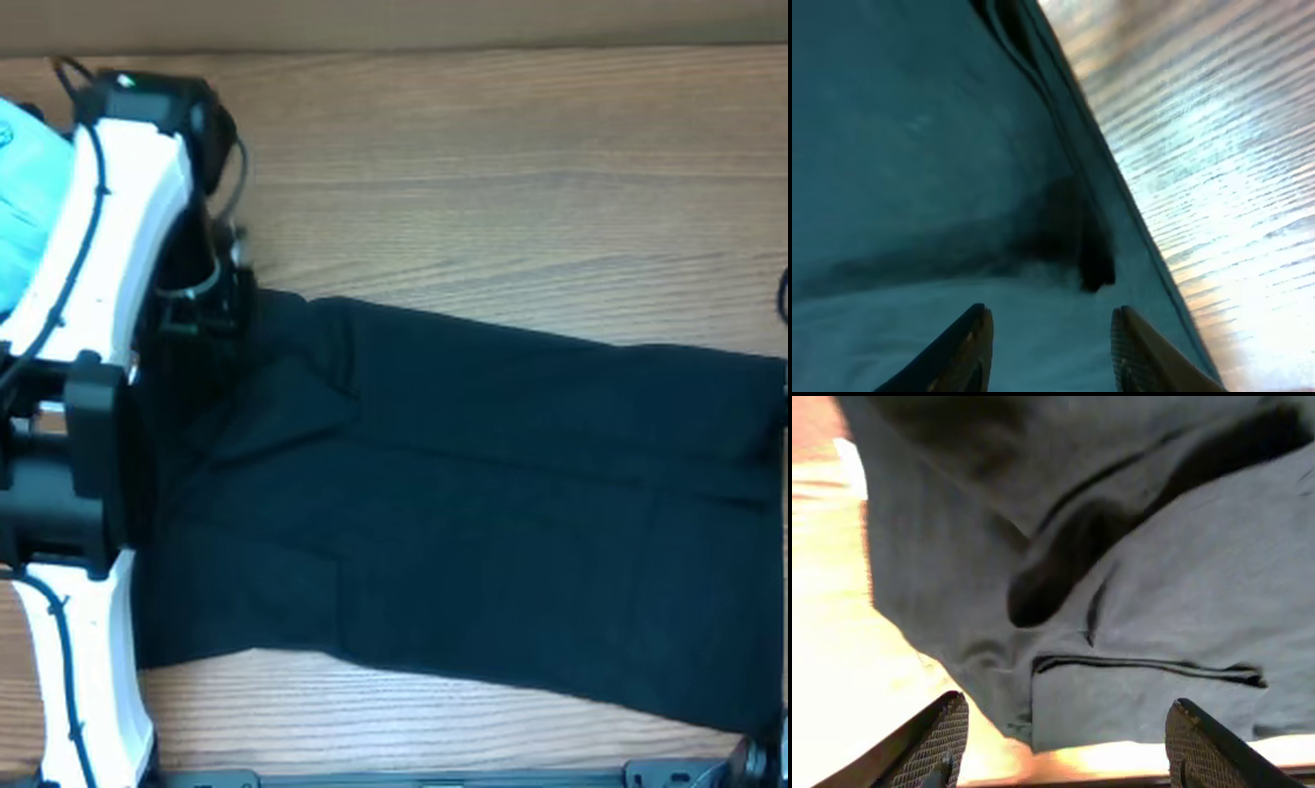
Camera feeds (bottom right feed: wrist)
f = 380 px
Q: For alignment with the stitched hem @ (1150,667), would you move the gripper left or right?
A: Right
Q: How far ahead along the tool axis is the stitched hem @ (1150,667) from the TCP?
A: Around 14.0 centimetres
